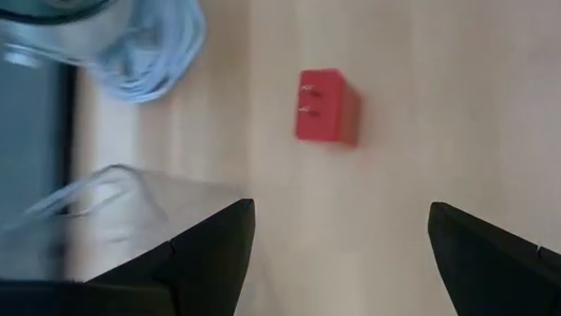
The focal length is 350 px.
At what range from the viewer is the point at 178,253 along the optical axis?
0.233ft

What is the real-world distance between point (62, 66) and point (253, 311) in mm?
356

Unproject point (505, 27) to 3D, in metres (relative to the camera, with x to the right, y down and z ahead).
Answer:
(0.148, -0.086, 0.214)

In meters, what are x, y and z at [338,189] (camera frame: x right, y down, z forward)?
(0.044, 0.024, 0.260)

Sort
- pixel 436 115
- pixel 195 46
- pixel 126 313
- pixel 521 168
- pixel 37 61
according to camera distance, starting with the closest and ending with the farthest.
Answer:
pixel 126 313, pixel 521 168, pixel 436 115, pixel 37 61, pixel 195 46

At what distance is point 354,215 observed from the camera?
252mm

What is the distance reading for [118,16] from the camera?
279 millimetres

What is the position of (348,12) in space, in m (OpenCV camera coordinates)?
(0.054, -0.116, 0.269)

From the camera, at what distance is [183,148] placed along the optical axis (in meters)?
0.338

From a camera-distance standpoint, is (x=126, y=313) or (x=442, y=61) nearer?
(x=126, y=313)

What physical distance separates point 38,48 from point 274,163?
0.646 ft

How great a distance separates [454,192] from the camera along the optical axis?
221mm

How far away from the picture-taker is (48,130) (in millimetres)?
420

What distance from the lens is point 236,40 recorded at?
0.320 metres

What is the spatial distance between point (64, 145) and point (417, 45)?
0.390 metres

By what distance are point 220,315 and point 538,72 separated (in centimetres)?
23.2

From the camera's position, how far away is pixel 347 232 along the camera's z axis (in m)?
0.254

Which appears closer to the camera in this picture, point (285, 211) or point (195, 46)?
point (285, 211)

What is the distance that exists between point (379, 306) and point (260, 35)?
0.240 metres

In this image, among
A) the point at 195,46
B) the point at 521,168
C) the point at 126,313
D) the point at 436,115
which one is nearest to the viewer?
the point at 126,313

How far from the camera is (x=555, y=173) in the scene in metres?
0.194

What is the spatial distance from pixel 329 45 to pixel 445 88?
0.097 m

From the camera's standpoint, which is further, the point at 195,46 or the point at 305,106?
the point at 195,46
